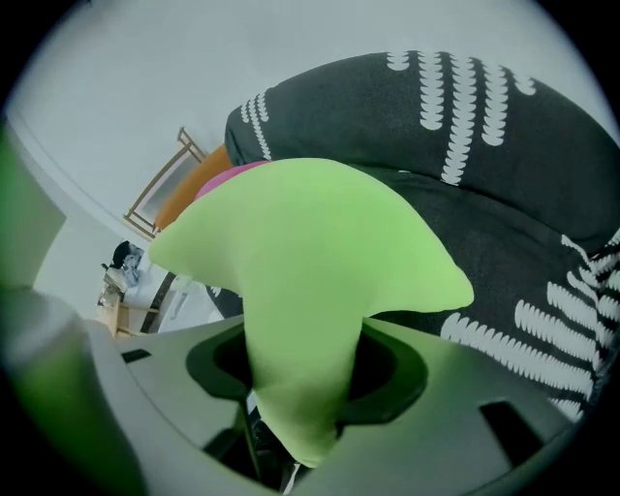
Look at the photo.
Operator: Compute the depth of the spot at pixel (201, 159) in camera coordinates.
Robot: 101.4 cm
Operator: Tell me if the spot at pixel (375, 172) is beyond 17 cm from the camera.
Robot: Yes
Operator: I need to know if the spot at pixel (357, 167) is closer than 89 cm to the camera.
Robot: Yes
